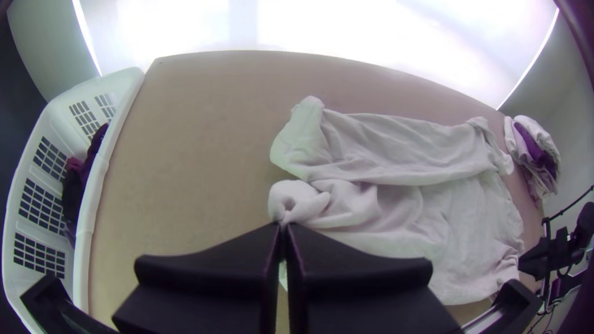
Input: I need to know which is nearer the camera, the surface at (114, 235) or the surface at (395, 121).
Output: the surface at (114, 235)
Input: The surface at (236, 201) — depth? A rough figure will do.
Output: roughly 9 inches
Input: what is distance of the surface at (239, 150) to the camera
A rough figure will do.
Output: roughly 10 inches
Input: Which has the larger depth value, the surface at (422, 141) or the surface at (318, 18)?
Output: the surface at (318, 18)
Input: How far into the scene is the surface at (218, 64), counting from the camera? A rough figure will do.
Output: roughly 14 inches
Input: Judging from the image, how far is the surface at (239, 150) from the surface at (318, 18)? A rough figure will do.
Output: roughly 13 inches
Input: Checking: how far is the surface at (114, 235) from the surface at (422, 141)? A rough figure will do.
Output: roughly 18 inches
